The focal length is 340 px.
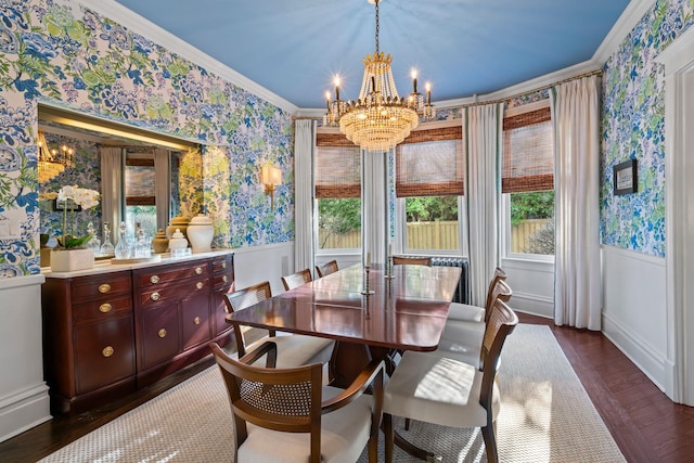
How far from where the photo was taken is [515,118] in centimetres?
440

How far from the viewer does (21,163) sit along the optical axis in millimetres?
2145

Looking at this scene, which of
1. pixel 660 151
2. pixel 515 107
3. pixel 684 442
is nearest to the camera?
pixel 684 442

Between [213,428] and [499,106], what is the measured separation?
475cm

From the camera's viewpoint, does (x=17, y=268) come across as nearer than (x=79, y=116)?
Yes

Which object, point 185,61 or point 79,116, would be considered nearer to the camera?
point 79,116

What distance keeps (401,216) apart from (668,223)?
3.17 m

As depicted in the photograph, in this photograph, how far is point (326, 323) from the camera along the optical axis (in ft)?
5.76

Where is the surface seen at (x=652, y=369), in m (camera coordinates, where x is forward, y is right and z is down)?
(2.65, 2.41, 1.09)

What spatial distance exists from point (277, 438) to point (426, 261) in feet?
9.79

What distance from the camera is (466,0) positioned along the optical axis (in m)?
2.59

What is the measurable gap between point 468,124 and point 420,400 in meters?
4.09

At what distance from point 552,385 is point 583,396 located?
0.67 feet

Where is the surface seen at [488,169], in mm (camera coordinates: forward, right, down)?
(4543, 1914, -836)

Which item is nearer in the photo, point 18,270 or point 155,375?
point 18,270

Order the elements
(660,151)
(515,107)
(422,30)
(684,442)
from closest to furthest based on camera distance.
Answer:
(684,442)
(660,151)
(422,30)
(515,107)

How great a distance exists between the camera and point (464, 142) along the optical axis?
4691mm

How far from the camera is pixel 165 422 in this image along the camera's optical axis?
7.14 ft

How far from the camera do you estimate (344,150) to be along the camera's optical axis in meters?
5.24

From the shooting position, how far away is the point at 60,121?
96.9 inches

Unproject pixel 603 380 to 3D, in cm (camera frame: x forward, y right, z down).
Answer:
(266, 203, 118)

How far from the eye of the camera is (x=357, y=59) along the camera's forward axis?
11.5 ft

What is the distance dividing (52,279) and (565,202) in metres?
4.86
